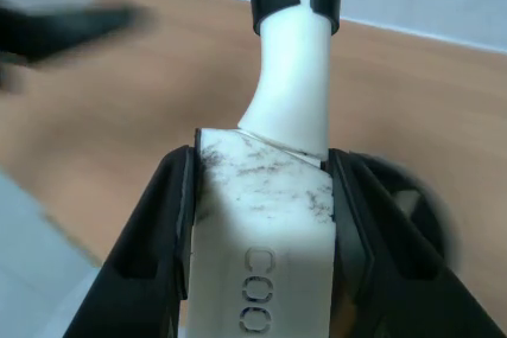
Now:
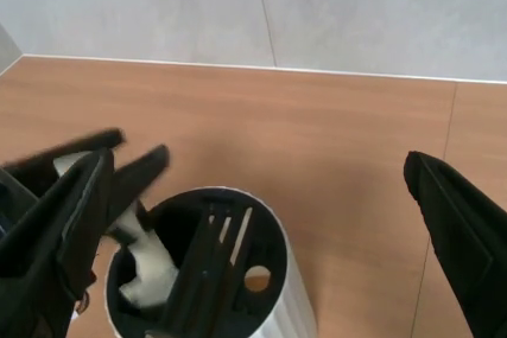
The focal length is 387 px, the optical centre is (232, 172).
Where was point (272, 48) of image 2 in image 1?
[403, 7]
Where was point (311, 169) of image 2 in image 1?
[430, 151]
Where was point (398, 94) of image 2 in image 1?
out of view
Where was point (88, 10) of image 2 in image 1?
out of view
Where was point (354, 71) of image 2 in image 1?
[499, 49]
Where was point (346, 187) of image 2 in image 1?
[470, 180]
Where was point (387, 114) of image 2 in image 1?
out of view
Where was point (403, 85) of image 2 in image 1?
out of view
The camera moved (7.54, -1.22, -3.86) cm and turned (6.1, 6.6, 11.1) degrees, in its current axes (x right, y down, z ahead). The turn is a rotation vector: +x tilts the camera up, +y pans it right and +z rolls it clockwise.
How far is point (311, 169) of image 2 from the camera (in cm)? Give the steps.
Match in image 1: (430, 151)
Lens distortion: small
Without the rotation = (430, 151) rotated by (-6.1, -6.6, -11.1) degrees = (373, 160)
Shift in x = 373 - 311 = 62 px
Pixels from centre = 373 - 232 = 141 px
Depth = (focal length * move right - pixels from centre * move ahead) / shift = (387 * 7.54 - 141 * (-3.86)) / 62 = (2917.98 - (-544.26)) / 62 = 3462.24 / 62 = 55.8 cm
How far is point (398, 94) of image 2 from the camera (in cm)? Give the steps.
Match in image 1: out of view, so can't triangulate
Depth ~ 59.3 cm
